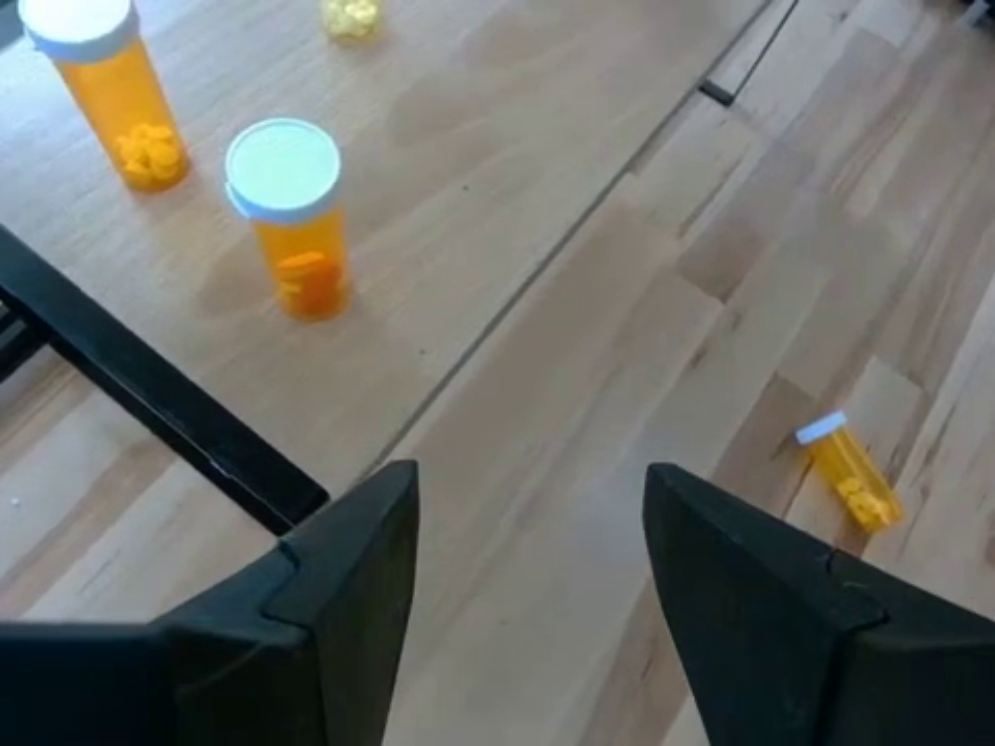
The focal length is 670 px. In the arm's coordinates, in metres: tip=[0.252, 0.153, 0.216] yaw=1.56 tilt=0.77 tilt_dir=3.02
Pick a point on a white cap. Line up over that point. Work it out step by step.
White cap: at (282, 156)
Going straight down, the gripper lands at: (456, 612)
Gap right in the picture ~ -0.055 m
Gap up in the picture ~ 0.083 m
Picture right, in the arm's axes = (cos(yaw), sin(yaw)) = (cos(1.56), sin(1.56)) = (0.011, 1.000)
Picture up, in the arm's axes = (-sin(yaw), cos(yaw)) = (-1.000, 0.011)
Move = gap right * picture right + gap up * picture up = -0.055 * (0.011, 1.000) + 0.083 * (-1.000, 0.011) = (-0.084, -0.054) m
Goal = tip + move = (0.252, 0.153) + (-0.084, -0.054) = (0.168, 0.099) m
Length of the move = sqrt((-0.084)**2 + (-0.054)**2) = 0.100 m
Already lined up (within 0.02 m)? 0.100 >= 0.02, so no
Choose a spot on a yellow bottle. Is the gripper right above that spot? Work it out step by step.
Yellow bottle: at (79, 30)
Going straight down, the gripper lands at: (456, 612)
Gap right in the picture ~ -0.107 m
Gap up in the picture ~ 0.117 m
Picture right, in the arm's axes = (cos(yaw), sin(yaw)) = (cos(1.56), sin(1.56)) = (0.011, 1.000)
Picture up, in the arm's axes = (-sin(yaw), cos(yaw)) = (-1.000, 0.011)
Move = gap right * picture right + gap up * picture up = -0.107 * (0.011, 1.000) + 0.117 * (-1.000, 0.011) = (-0.118, -0.106) m
Goal = tip + move = (0.252, 0.153) + (-0.118, -0.106) = (0.134, 0.047) m
Length of the move = sqrt((-0.118)**2 + (-0.106)**2) = 0.159 m
Lined up (within 0.02 m)? 0.159 >= 0.02, so no
